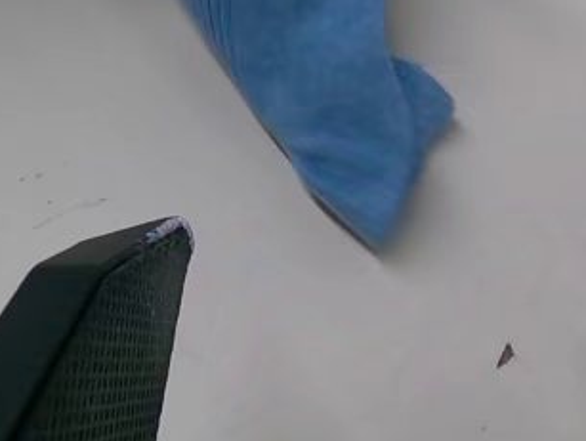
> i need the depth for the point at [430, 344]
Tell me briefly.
The point at [430, 344] sits 181 mm from the camera.
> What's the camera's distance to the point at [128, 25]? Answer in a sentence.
The point at [128, 25] appears at a camera distance of 243 mm.
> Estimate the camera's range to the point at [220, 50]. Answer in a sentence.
From the lens, the point at [220, 50] is about 222 mm away.
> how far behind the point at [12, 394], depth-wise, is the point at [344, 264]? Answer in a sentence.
The offset in depth of the point at [344, 264] relative to the point at [12, 394] is 129 mm.
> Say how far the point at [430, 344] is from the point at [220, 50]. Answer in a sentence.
distance from the point at [430, 344] to the point at [220, 50] is roughly 105 mm
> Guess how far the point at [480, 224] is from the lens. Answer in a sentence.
From the viewpoint of this photo, the point at [480, 224] is 197 mm away.
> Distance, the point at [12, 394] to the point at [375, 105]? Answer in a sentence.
The segment joining the point at [12, 394] and the point at [375, 105] has a length of 146 mm.
